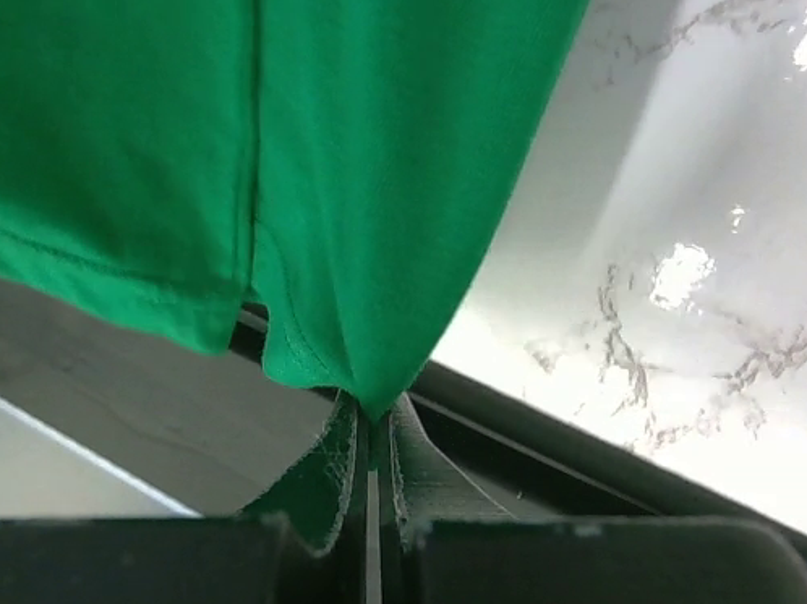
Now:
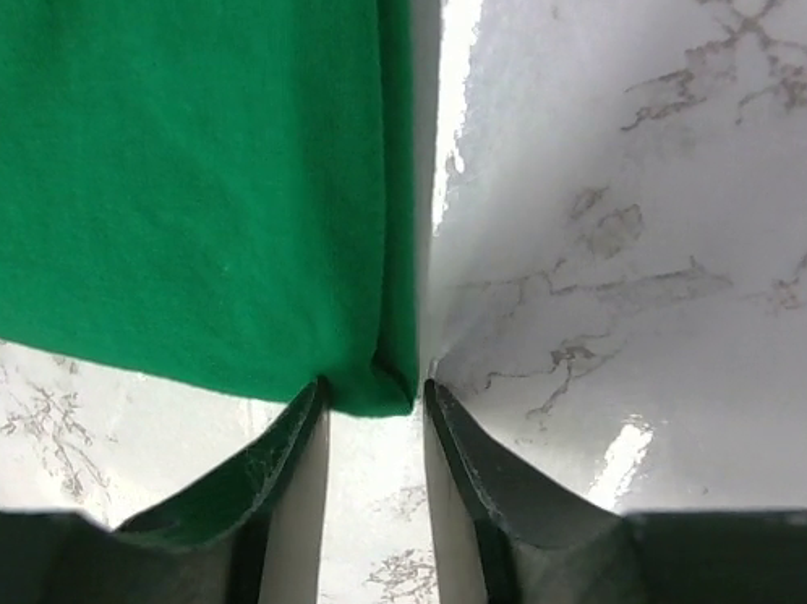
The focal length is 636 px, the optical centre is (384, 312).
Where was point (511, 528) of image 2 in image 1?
on the gripper
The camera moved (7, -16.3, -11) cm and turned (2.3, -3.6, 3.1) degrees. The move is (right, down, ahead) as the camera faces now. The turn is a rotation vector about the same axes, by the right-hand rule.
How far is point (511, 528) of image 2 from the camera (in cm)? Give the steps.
Match in image 1: it moves with the camera, so can't triangulate
Estimated depth ≈ 6.9 cm
